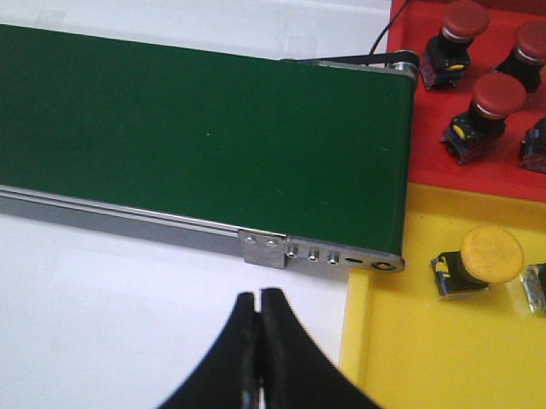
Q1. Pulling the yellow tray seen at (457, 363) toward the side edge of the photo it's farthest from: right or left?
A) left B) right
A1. A

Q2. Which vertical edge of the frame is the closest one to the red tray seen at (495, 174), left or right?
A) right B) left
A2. A

